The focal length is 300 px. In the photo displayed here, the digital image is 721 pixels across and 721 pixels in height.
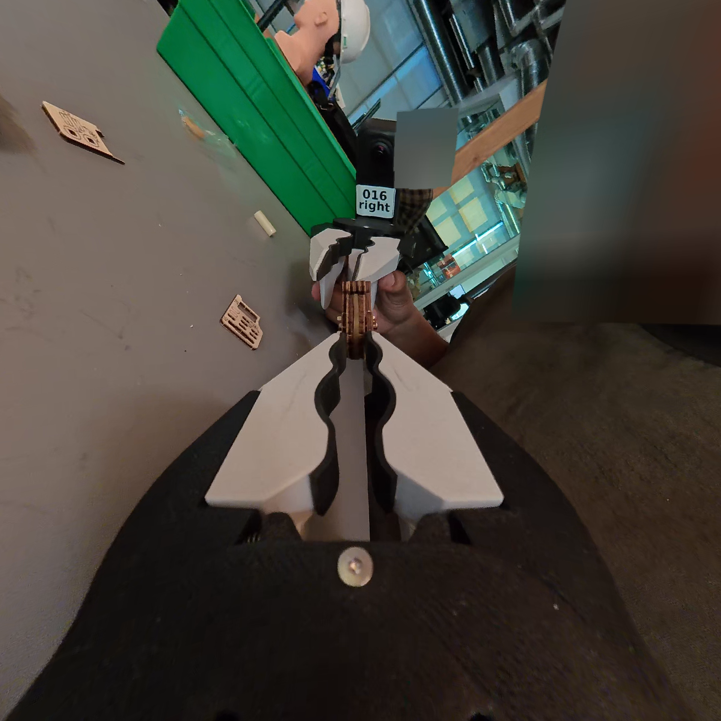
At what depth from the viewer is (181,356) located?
15.1 cm

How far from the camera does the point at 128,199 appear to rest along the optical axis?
176mm

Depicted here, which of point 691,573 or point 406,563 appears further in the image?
point 691,573

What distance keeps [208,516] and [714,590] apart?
0.23 m

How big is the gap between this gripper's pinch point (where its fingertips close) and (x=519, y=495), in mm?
103

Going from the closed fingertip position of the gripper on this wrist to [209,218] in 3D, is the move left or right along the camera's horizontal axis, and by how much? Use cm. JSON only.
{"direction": "left", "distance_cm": 12.0}

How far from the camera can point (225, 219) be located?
0.26m

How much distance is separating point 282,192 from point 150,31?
0.21 m

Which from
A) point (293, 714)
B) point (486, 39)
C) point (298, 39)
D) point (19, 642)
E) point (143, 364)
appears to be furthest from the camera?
point (486, 39)

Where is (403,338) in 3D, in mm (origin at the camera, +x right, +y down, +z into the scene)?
(54, -27, 374)

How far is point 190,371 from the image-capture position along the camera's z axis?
15.1 cm

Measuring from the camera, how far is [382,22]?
4762 mm

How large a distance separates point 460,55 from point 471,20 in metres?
0.69

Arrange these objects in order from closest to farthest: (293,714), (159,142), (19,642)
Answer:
(293,714)
(19,642)
(159,142)

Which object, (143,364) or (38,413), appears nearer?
(38,413)

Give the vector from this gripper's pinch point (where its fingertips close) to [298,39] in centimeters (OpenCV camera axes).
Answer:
(-26.0, -132.6, 111.1)

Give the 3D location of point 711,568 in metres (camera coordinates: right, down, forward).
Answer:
(0.169, 0.101, 0.146)

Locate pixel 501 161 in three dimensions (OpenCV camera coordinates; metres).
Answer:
(2.102, -2.970, 4.510)

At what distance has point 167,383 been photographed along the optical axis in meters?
0.14

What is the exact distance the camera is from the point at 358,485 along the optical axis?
0.22 meters

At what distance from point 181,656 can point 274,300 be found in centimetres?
24.5

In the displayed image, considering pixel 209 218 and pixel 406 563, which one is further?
pixel 209 218

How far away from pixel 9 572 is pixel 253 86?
0.46 m

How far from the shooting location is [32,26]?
18.3 cm

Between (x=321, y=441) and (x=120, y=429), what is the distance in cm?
8.5

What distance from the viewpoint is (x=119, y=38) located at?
0.895 ft

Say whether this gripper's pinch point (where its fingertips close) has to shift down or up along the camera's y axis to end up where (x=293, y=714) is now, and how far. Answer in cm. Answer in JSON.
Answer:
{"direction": "down", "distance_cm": 5.8}
